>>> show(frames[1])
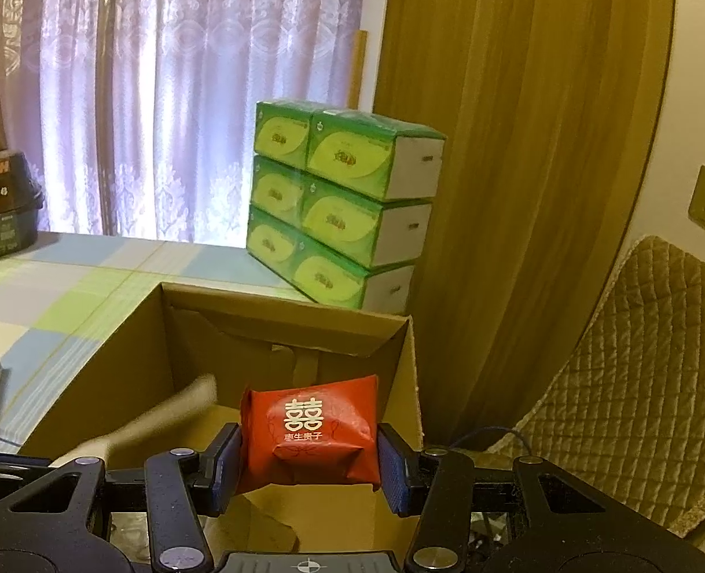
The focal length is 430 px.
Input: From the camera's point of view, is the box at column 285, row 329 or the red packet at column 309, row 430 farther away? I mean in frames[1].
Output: box
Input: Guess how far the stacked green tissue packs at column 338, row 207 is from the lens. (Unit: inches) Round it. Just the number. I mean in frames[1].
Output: 20
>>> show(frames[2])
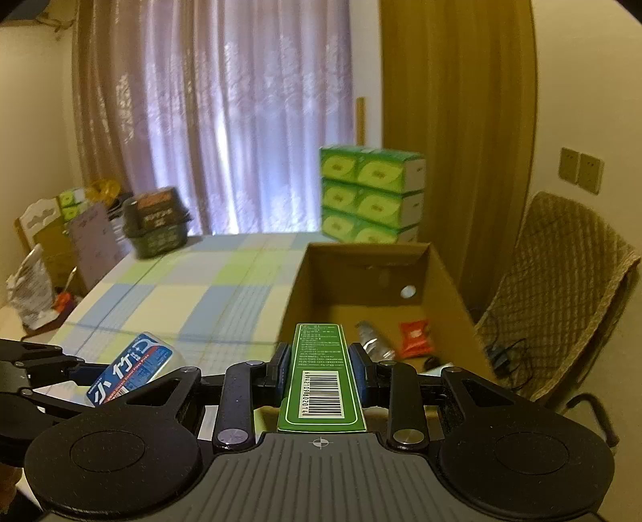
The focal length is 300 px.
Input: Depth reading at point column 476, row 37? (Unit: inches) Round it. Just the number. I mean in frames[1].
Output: 22
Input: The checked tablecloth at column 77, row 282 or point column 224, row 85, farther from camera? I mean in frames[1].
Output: point column 224, row 85
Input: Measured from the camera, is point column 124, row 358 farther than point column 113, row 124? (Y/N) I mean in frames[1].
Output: N
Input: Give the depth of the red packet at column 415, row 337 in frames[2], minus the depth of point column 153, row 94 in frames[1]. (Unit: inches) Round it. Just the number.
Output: -34
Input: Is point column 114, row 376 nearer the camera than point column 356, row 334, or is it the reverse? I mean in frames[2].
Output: point column 114, row 376
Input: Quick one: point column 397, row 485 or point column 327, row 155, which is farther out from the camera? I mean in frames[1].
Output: point column 327, row 155
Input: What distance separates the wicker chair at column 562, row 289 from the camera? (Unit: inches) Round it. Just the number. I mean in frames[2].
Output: 22
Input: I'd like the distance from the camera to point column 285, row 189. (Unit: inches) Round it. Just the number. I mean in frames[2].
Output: 66
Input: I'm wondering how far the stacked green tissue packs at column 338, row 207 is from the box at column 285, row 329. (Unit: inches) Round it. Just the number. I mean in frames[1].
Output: 8
